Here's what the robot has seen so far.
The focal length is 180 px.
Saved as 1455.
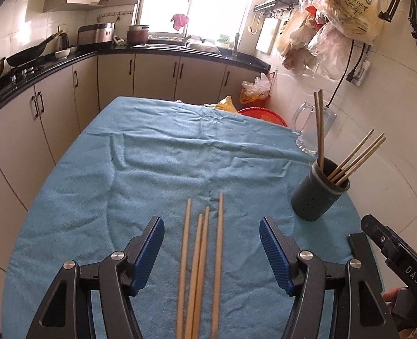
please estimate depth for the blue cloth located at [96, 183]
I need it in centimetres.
25.6 centimeters
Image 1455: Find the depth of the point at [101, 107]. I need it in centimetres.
139.1 centimeters
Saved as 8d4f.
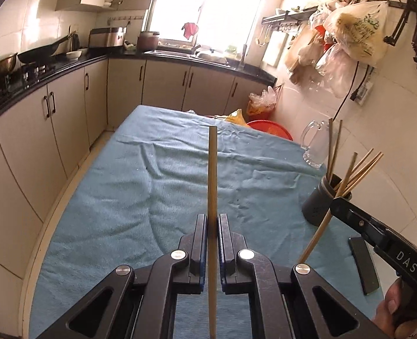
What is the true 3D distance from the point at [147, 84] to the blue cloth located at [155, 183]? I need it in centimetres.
130.6 centimeters
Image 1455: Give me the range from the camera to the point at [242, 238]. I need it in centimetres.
24.7 centimeters
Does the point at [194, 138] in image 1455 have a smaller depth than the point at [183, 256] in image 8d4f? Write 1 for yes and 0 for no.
0
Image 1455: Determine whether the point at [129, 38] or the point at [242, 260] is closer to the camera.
the point at [242, 260]
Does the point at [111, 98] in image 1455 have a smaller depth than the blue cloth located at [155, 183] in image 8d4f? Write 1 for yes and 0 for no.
0
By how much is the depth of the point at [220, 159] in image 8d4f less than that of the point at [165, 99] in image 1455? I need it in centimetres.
97.9 centimeters
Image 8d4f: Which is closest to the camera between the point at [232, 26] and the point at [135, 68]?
the point at [135, 68]
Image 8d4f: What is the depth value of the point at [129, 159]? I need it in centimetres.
35.2 centimeters
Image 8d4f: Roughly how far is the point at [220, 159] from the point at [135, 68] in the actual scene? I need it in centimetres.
128.9 centimeters
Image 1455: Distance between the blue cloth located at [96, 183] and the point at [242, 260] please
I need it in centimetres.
25.6 centimeters
